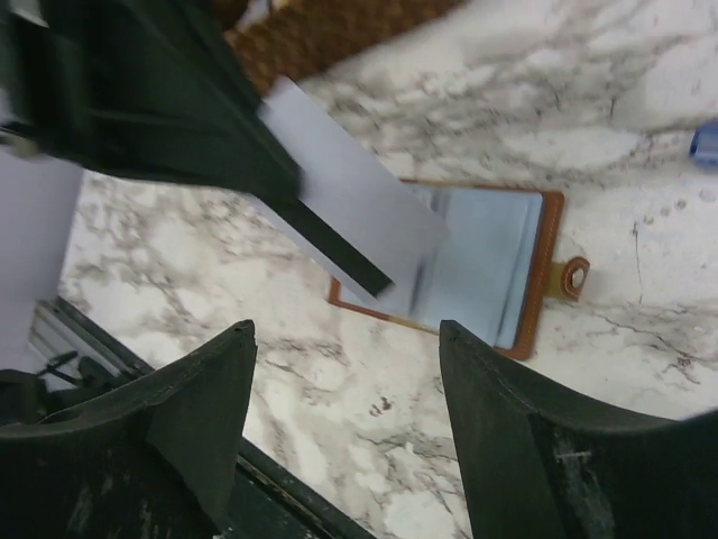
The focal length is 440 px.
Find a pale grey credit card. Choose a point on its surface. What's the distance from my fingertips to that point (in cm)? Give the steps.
Where the fingertips would meet: at (345, 330), depth ≈ 14.9 cm
Pale grey credit card: at (360, 199), depth ≈ 18.0 cm
Ahead = object depth − fingertip depth = 18.0 − 14.9 = 3.1 cm
Right of the fingertips ≈ 0.5 cm
Down from the fingertips ≈ -4.9 cm
Straight-line distance = √(ahead² + right² + down²) = √(3.1² + 0.5² + (-4.9)²) = 5.8 cm
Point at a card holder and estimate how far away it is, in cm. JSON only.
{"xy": [550, 280], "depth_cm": 26.0}
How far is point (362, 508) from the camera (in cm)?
32.4
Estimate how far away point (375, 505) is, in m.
0.319
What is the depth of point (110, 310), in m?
0.567
